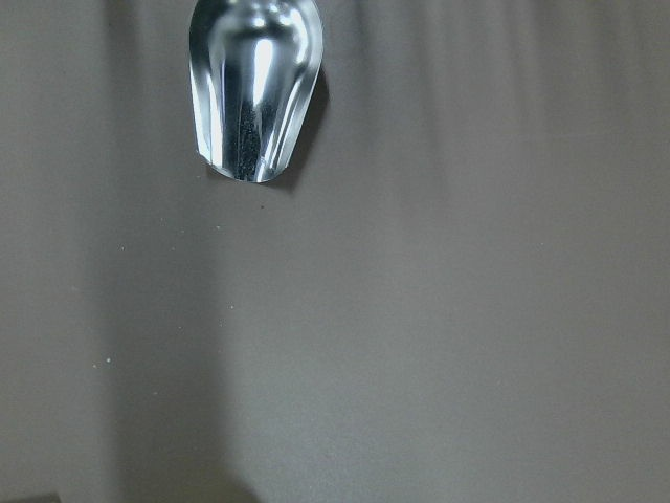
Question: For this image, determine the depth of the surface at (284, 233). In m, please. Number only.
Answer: 0.382

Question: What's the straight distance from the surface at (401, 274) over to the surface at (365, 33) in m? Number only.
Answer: 0.195

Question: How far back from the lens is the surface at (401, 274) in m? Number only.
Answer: 0.385

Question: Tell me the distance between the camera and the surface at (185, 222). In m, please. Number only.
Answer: 0.378

